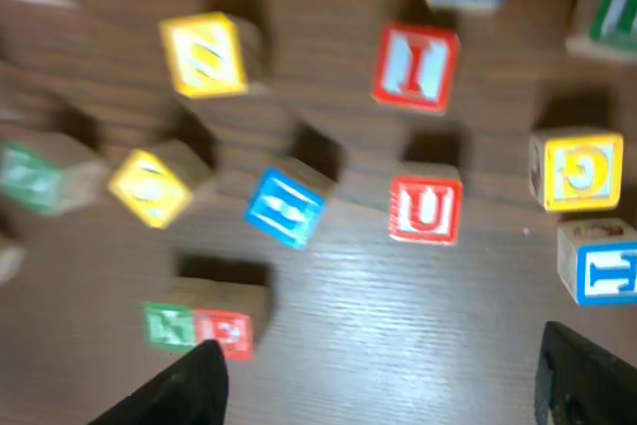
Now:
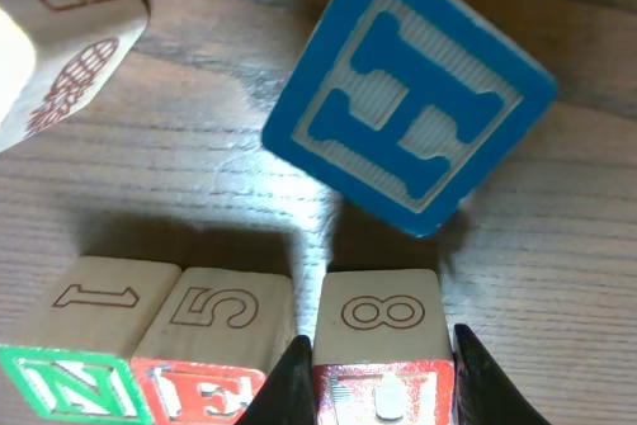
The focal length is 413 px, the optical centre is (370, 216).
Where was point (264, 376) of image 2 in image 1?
[246, 317]
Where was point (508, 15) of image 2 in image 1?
[337, 177]
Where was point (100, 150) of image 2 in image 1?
[192, 227]
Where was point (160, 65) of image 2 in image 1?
[219, 195]
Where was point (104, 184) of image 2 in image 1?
[191, 241]
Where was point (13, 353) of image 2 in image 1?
[148, 307]
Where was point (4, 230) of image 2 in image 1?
[144, 263]
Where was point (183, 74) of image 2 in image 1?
[226, 198]
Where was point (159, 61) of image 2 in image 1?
[218, 193]
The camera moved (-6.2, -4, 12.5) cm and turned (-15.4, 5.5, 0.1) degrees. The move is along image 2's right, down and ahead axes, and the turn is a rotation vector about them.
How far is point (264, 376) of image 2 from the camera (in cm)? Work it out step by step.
Match in image 1: (246, 317)
Lens distortion: small
With the camera's turn undone = (246, 317) rotated by (15.4, -5.5, -0.1) degrees = (206, 206)
Disparity in y = 206 - 376 = -170 px
Pixels from centre = 206 - 216 = -10 px
Depth = (focal length * move down - pixels from centre * move ahead) / disparity = (413 * (-4) - (-10) * 12.5) / (-170) = (-1652 - (-125)) / (-170) = -1527 / (-170) = 9.0 cm
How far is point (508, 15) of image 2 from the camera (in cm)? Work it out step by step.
Match in image 1: (337, 177)
Lens distortion: small
With the camera's turn undone = (337, 177) rotated by (15.4, -5.5, -0.1) degrees = (293, 58)
Disparity in x = 293 - 508 = -215 px
Pixels from centre = 293 - 370 = -77 px
Depth = (focal length * move right - pixels from centre * move ahead) / disparity = (413 * (-6.2) - (-77) * 12.5) / (-215) = (-2560.6 - (-962.5)) / (-215) = -1598.1 / (-215) = 7.4 cm
